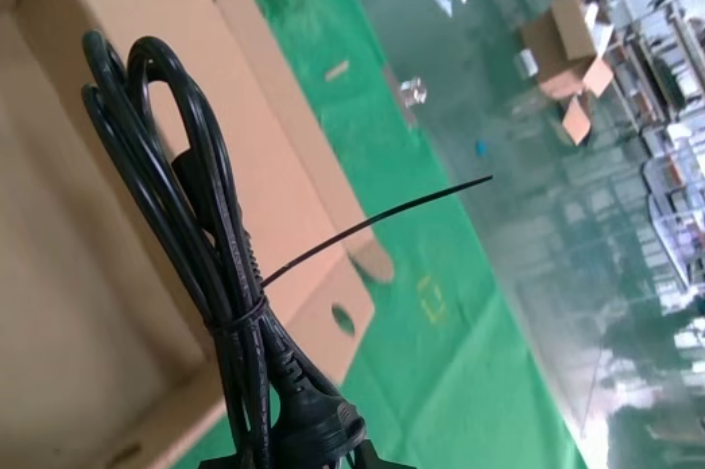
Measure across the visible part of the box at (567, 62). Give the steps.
True span ~ 63.0 cm
Opposite edges: (544, 12), (581, 90)
Span in the image = sqrt((581 - 544)**2 + (90 - 12)**2) = 86 px
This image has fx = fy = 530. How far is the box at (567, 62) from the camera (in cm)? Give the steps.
Depth = focal length * true span / span in the image = 530 * 63.0 / 86 = 388.3 cm
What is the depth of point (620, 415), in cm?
337.1
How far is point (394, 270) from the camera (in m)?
0.483
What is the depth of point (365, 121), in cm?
52.7
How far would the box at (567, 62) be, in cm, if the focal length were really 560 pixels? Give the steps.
Depth = focal length * true span / span in the image = 560 * 63.0 / 86 = 410.2 cm
